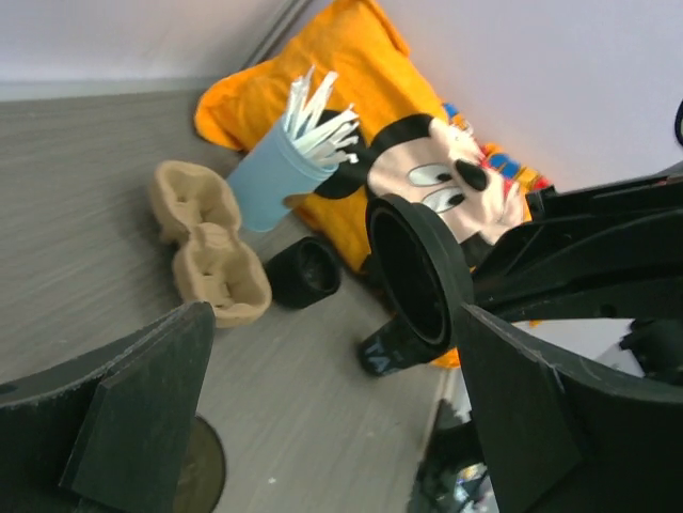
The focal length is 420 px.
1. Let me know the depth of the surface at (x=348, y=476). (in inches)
Around 20.8 inches.
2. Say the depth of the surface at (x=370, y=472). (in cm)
Around 55.8 centimetres.
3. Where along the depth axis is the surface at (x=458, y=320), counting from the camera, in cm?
Around 14.8 centimetres.
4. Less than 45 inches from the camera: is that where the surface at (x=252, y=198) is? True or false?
True.
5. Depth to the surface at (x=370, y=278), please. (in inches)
Around 30.1 inches.
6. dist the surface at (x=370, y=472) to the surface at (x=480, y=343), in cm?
Around 50.7 centimetres.
